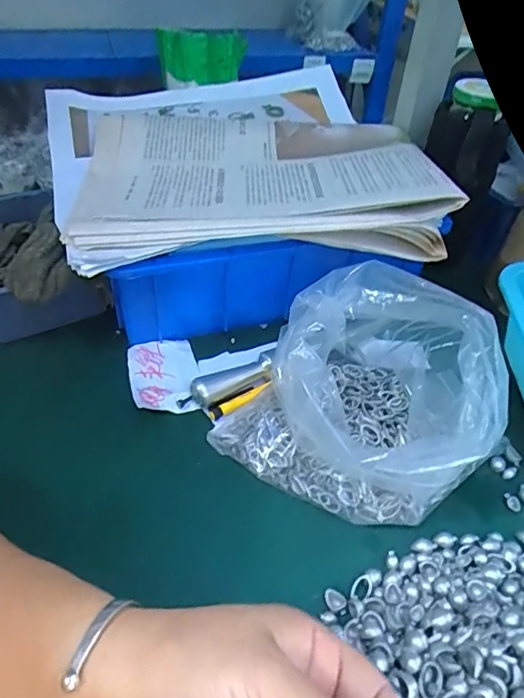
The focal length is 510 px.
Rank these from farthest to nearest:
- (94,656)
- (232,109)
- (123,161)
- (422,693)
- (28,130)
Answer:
(28,130) → (232,109) → (123,161) → (422,693) → (94,656)

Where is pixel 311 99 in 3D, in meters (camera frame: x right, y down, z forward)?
(0.051, -0.256, 0.520)

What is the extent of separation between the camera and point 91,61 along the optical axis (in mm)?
1949

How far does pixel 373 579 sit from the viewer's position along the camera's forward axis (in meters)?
0.286

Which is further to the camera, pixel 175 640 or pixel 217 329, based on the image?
pixel 217 329

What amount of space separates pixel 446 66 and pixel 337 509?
15.50 inches

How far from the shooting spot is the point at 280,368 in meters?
0.335

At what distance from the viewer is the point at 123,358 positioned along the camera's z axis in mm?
391

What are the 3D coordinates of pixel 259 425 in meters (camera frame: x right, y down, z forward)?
(-0.002, 0.052, 0.342)

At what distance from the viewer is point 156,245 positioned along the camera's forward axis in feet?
1.164

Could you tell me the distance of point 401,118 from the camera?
47.8 cm

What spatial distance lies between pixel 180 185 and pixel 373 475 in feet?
0.848

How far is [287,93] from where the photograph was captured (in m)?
0.512

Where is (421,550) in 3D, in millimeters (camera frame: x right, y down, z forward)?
(95, 120, 300)

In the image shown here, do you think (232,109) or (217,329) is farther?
(232,109)

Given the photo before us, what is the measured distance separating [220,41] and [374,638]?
1.337m

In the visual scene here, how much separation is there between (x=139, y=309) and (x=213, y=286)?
0.059 meters

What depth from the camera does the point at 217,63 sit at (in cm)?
127.2

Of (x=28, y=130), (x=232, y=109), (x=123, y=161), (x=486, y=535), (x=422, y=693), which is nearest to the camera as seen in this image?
(x=422, y=693)

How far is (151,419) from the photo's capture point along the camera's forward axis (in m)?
0.359

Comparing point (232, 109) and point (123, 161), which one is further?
point (232, 109)

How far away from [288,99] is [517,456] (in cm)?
39.7

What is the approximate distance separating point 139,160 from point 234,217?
4.70 inches
